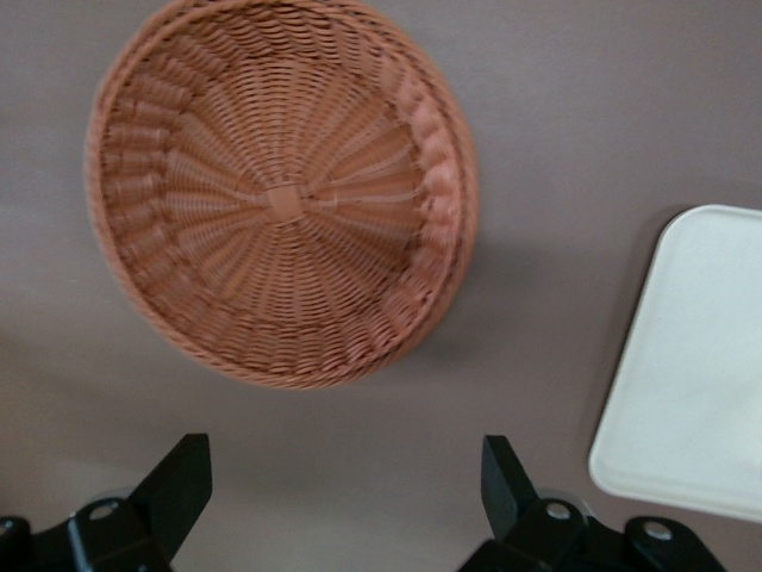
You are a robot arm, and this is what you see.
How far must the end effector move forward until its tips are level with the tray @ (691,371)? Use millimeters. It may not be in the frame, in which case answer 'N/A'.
Approximately 223 millimetres.
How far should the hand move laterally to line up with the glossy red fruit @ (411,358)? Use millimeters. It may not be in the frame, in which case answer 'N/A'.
N/A
